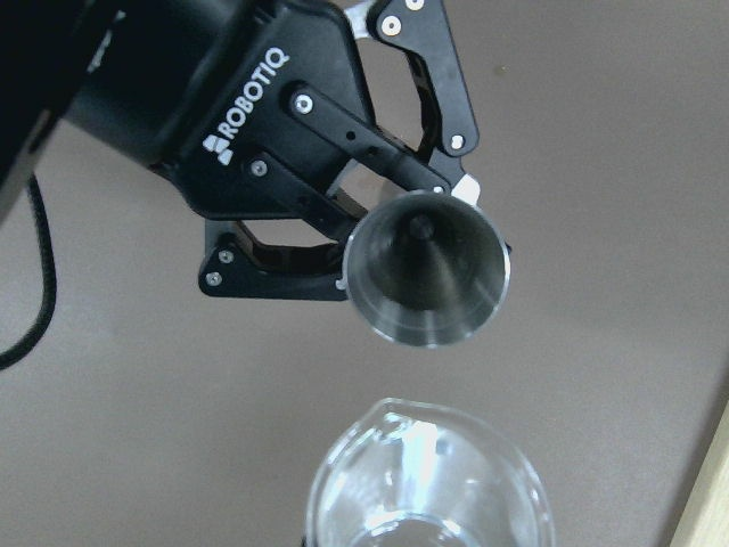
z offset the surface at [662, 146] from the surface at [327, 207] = 7.2 inches
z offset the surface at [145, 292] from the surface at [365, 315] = 9.4 inches
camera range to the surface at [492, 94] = 14.2 inches
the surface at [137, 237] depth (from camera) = 15.1 inches
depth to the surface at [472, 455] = 14.6 inches
